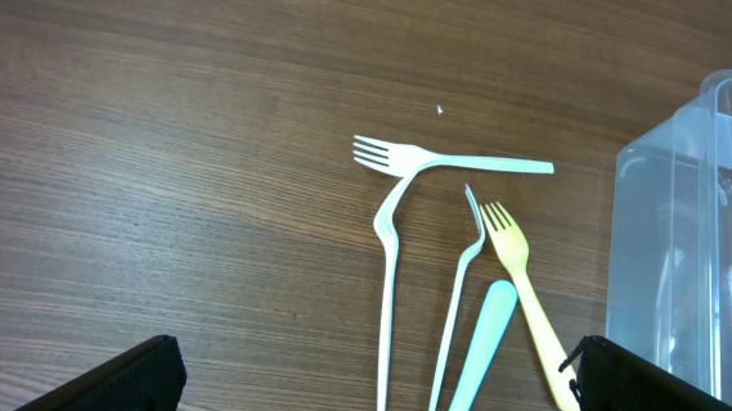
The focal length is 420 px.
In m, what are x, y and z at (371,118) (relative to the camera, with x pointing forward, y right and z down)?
(0.333, 0.004, -0.069)

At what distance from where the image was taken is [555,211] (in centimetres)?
32.6

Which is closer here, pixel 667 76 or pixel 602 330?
pixel 602 330

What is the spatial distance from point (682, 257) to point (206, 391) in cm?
31.9

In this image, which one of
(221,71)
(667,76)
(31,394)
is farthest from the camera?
(667,76)

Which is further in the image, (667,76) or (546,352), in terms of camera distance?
(667,76)

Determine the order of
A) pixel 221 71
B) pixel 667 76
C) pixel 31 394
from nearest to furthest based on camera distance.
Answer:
pixel 31 394 → pixel 221 71 → pixel 667 76

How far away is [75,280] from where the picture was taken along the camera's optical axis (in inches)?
10.98

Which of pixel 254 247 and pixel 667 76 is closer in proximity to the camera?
pixel 254 247

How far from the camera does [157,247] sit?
290mm

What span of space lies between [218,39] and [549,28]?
0.292 m

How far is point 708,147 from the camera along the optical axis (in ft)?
0.800

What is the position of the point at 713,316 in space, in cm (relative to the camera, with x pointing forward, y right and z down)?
(21.9, 19.1, 6.1)

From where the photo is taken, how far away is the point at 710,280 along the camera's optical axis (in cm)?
22.1

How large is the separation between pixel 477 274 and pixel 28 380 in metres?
0.298

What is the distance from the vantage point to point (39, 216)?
0.945 ft

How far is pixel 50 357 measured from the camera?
26.5 centimetres

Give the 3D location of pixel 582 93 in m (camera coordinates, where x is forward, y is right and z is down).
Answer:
(0.361, 0.191, -0.100)

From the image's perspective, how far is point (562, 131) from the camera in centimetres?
34.8

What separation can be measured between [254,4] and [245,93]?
0.275 ft

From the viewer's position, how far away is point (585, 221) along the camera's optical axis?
327 mm

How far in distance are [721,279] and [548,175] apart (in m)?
0.164

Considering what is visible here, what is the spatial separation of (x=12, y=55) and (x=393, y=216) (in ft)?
1.003
